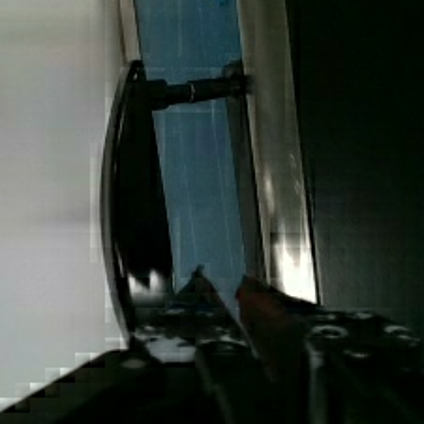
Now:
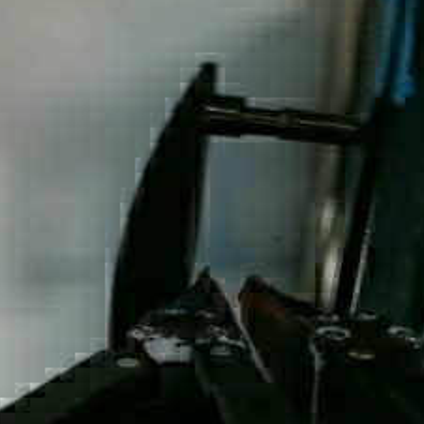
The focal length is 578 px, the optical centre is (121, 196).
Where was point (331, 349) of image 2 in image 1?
on the gripper
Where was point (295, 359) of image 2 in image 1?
on the gripper
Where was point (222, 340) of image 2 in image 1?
on the gripper
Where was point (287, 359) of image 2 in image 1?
on the gripper
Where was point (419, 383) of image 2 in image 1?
on the gripper
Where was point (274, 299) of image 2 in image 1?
on the gripper
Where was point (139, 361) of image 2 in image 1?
on the gripper
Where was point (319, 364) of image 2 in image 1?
on the gripper
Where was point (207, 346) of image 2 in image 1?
on the gripper
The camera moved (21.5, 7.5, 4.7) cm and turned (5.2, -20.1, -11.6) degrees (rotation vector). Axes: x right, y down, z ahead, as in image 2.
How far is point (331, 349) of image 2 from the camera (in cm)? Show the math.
In image 1: it moves with the camera, so can't triangulate
Estimated depth ≈ 11.9 cm
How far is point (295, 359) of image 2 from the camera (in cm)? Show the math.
In image 1: it moves with the camera, so can't triangulate
Estimated depth ≈ 13.5 cm
